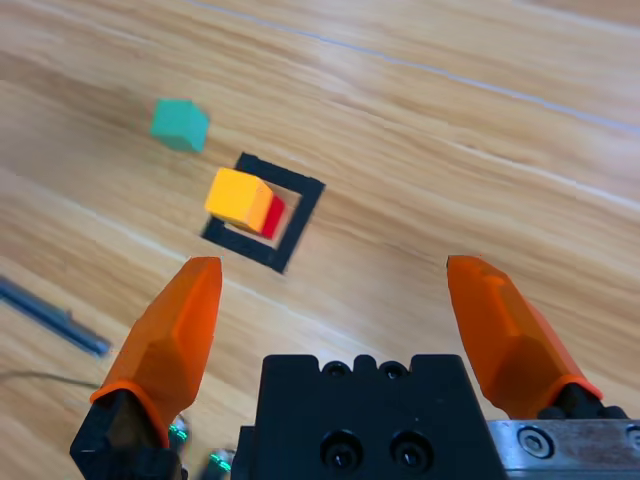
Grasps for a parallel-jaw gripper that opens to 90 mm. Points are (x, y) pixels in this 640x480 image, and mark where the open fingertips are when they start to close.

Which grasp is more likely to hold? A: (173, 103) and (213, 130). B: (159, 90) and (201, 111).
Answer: A

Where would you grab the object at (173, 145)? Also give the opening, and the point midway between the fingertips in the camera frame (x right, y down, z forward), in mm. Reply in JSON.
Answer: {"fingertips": [[165, 166], [178, 95]], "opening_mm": 87, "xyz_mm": [-167, -132, 438]}

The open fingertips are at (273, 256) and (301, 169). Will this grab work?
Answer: No

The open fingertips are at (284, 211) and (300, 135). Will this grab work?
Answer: No

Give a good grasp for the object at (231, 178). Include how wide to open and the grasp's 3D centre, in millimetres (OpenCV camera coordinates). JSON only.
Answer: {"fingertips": [[225, 246], [265, 163]], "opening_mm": 86, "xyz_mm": [-69, -40, 363]}

